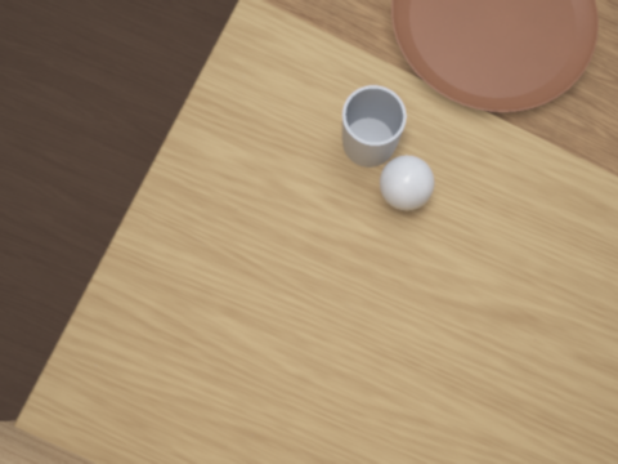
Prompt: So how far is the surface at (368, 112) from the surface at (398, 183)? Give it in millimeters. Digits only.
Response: 100

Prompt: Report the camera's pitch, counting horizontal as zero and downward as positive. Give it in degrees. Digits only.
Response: 76

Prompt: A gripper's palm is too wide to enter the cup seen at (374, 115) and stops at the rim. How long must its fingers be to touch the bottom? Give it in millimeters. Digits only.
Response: 73

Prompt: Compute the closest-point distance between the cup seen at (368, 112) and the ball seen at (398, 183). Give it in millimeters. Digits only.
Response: 7

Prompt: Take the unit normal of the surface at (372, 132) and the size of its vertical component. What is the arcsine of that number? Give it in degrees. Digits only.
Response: 90

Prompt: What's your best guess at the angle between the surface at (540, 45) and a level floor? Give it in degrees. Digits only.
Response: 0

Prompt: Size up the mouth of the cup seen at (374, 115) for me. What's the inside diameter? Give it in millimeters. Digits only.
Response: 57

